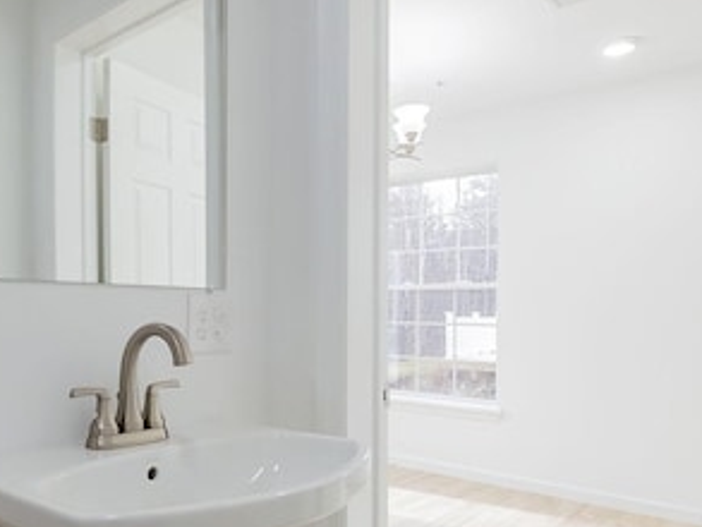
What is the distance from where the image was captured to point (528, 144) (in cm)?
410

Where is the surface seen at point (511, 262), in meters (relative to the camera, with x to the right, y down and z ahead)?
(0.95, 0.01, 4.15)

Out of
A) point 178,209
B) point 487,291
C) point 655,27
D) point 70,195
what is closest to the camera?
point 70,195

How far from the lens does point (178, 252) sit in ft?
4.18

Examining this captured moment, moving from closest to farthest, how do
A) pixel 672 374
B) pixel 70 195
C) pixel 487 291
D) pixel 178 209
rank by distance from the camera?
pixel 70 195 < pixel 178 209 < pixel 672 374 < pixel 487 291

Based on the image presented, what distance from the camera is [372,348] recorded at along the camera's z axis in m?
1.43

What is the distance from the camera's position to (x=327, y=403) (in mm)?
1358

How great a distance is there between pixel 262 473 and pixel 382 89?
0.92 m

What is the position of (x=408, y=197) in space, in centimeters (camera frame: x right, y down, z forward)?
(36, -47, 469)

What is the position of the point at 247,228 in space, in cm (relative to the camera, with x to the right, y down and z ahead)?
(-25, -8, 143)

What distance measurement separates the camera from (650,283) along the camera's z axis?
3719mm

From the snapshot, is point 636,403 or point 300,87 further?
point 636,403

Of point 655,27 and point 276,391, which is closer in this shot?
point 276,391

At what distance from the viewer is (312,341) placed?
4.56 feet

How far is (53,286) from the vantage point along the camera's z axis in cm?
102

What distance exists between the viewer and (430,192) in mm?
4603

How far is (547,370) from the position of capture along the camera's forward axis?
158 inches

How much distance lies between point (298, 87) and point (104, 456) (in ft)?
3.07

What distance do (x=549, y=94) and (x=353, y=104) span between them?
2875mm

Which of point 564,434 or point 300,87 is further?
point 564,434

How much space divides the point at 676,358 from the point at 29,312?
11.5 feet

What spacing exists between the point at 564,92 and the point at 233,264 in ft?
10.2

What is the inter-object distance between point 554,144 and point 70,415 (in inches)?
140
